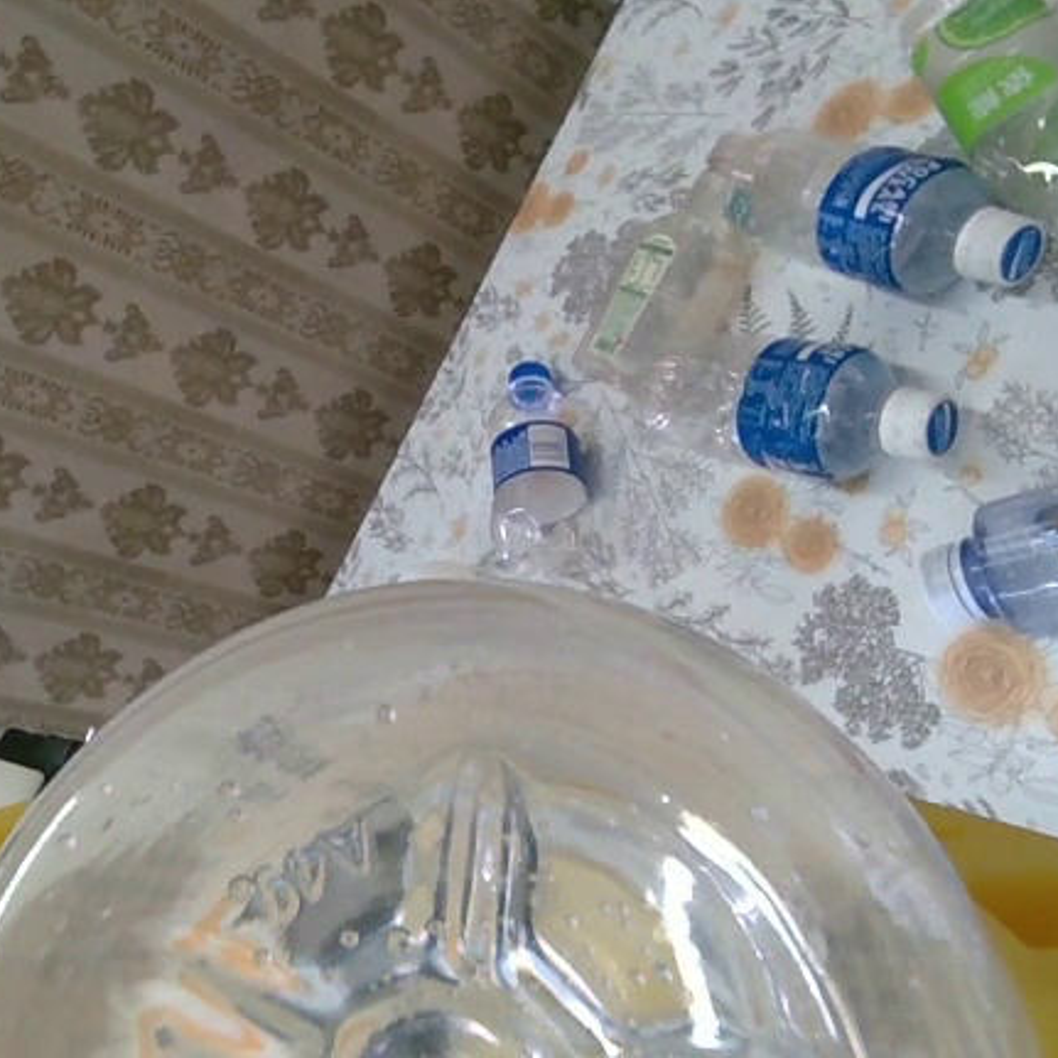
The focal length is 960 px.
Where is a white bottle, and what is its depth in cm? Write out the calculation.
Location: (904, 222)
Edges: (858, 278), (891, 147)
Apparent size = sqrt((891 - 858)**2 + (278 - 147)**2) = 135 px
Actual size ~ 6.1 cm
Distance from the camera = focal length * actual size / apparent size = 960 * 6.1 / 135 = 43.4 cm
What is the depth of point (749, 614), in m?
0.494
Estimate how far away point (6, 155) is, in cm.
66.5
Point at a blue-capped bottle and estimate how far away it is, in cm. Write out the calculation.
Location: (538, 455)
Edges: (492, 464), (583, 462)
Apparent size = sqrt((583 - 492)**2 + (464 - 462)**2) = 91 px
Actual size ~ 5.7 cm
Distance from the camera = focal length * actual size / apparent size = 960 * 5.7 / 91 = 60.1 cm
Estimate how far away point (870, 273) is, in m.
0.453
